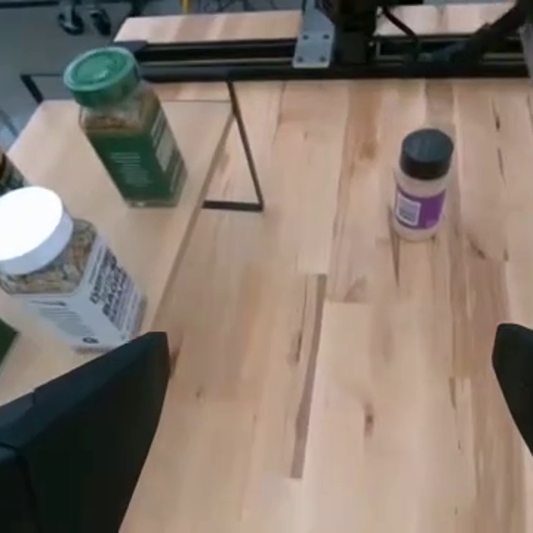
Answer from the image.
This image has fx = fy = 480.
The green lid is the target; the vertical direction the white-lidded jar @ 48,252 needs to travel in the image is up.
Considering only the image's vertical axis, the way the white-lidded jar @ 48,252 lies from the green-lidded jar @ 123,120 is down.
